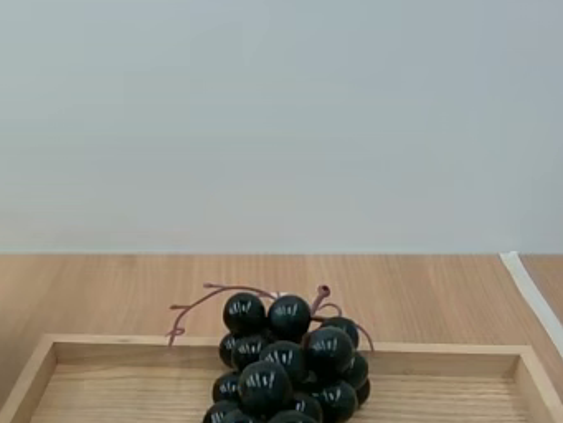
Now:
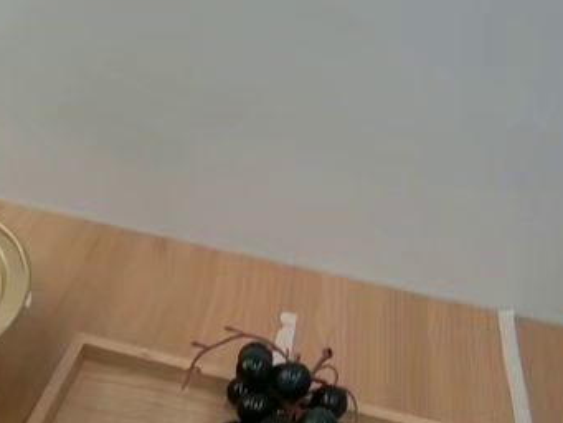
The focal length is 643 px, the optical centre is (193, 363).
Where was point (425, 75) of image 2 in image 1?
[357, 7]
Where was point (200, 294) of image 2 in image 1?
[178, 293]
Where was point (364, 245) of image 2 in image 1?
[340, 212]
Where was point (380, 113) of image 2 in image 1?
[322, 59]
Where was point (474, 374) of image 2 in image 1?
[493, 310]
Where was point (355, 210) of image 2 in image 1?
[322, 175]
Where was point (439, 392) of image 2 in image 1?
[460, 331]
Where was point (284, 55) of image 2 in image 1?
[212, 21]
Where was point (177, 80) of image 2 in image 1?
[111, 74]
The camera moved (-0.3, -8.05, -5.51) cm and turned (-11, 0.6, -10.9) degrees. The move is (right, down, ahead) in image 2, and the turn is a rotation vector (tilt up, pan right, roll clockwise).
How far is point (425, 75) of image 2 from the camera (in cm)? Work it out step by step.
Same point in image 1: (357, 7)
Lens distortion: small
Without the rotation = (357, 7) rotated by (11, -0.6, 10.9) degrees = (457, -129)
Parallax in y = -129 - 75 = -204 px
Pixels from centre = -129 - 363 = -492 px
Depth = (focal length * move down - pixels from centre * move ahead) / parallax = (643 * (-8.05) - (-492) * (-5.51)) / (-204) = (-5176.15 - 2710.92) / (-204) = -7887.07 / (-204) = 38.7 cm
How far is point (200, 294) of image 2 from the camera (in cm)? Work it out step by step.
Same point in image 1: (178, 293)
Lens distortion: small
Without the rotation = (178, 293) rotated by (11, -0.6, 10.9) degrees = (197, 162)
Parallax in y = 162 - 294 = -132 px
Pixels from centre = 162 - 363 = -201 px
Depth = (focal length * move down - pixels from centre * move ahead) / parallax = (643 * (-8.05) - (-201) * (-5.51)) / (-132) = (-5176.15 - 1107.51) / (-132) = -6283.66 / (-132) = 47.6 cm
